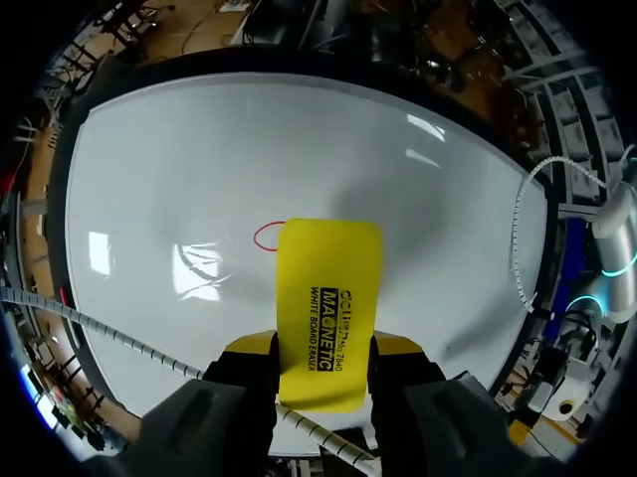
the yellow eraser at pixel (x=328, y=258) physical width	4 centimetres
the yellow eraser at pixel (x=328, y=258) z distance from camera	9 centimetres
